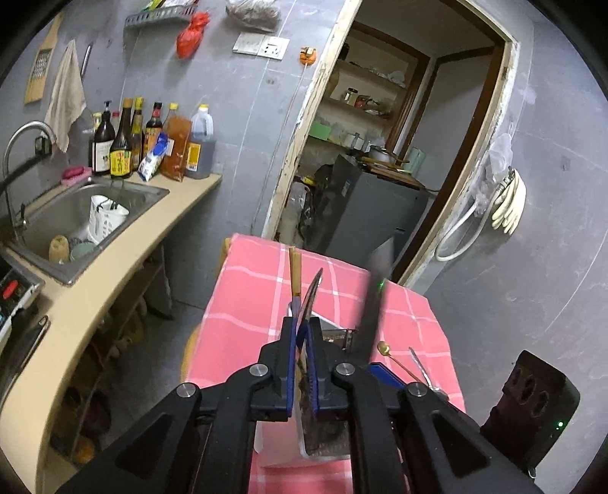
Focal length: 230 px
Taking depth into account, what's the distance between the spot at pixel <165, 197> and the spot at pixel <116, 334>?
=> 45 cm
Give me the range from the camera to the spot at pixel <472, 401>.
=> 58 cm
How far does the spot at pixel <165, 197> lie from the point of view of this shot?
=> 54 cm
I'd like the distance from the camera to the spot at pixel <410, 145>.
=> 157 cm
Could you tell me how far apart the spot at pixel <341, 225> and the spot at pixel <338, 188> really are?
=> 27 cm
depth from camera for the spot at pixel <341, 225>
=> 129 cm
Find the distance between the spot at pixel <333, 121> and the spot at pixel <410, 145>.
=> 70 cm
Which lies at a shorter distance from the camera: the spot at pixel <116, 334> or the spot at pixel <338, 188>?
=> the spot at pixel <116, 334>
